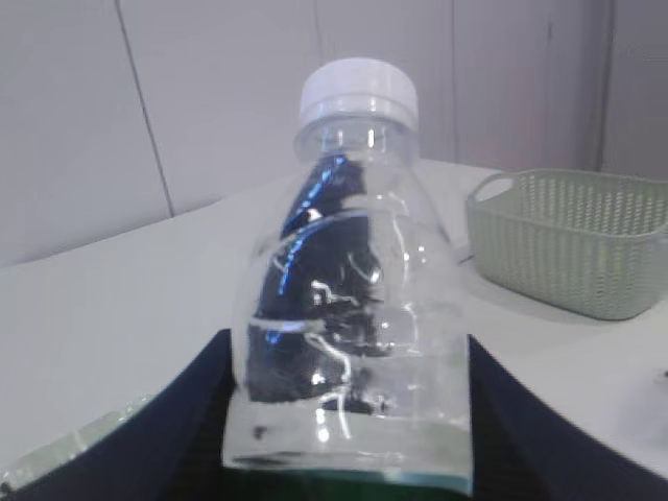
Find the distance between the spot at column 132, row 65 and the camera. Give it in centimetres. It's about 89.8 cm away.
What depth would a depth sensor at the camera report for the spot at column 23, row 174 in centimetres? The depth is 84.7 cm.
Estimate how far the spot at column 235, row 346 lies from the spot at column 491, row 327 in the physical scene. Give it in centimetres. approx 44.5 cm
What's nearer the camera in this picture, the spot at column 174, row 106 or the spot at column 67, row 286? The spot at column 67, row 286.
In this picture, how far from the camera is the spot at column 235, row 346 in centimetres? It's 10.4 cm away.
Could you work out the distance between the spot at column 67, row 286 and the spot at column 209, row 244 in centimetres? It's about 21.4 cm.
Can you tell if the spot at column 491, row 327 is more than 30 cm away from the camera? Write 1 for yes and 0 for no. 1
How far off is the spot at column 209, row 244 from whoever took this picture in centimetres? About 84.0 cm from the camera.
